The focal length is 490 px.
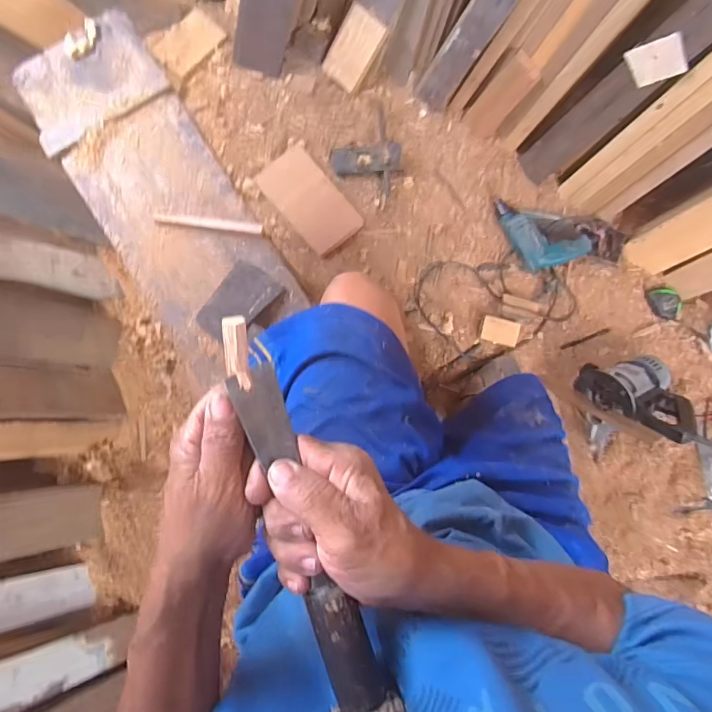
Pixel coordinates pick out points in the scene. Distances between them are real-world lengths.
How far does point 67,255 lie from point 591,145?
47.63 inches

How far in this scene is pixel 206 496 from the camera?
0.298 m

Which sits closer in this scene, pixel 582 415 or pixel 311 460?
pixel 311 460

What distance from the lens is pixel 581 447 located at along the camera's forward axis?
1.291 meters

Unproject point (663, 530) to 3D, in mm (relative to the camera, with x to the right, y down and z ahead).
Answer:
(812, 462, 1305)

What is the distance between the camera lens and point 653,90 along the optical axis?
3.269 feet

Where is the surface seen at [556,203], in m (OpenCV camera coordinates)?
(0.533, -0.404, 1.312)

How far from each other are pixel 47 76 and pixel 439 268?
2.990 ft

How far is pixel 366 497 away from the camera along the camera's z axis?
0.972ft

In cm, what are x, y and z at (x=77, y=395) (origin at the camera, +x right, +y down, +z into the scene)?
(-56.8, 8.1, 100.7)

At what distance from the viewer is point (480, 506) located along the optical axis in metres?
0.503

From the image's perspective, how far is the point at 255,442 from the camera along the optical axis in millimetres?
312

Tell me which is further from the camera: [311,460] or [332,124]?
[332,124]

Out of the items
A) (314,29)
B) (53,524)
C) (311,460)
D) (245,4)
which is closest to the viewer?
(311,460)

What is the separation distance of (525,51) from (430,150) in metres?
0.310

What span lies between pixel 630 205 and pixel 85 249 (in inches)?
50.94

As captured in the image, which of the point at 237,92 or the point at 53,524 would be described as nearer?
the point at 53,524

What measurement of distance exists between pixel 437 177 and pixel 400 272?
0.909 ft

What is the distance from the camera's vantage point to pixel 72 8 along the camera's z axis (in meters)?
0.979

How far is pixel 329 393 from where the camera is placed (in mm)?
545

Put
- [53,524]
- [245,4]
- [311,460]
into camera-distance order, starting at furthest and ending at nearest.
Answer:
[245,4] → [53,524] → [311,460]

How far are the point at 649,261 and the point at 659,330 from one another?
0.592 ft

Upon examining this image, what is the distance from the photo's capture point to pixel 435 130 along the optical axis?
4.316 feet
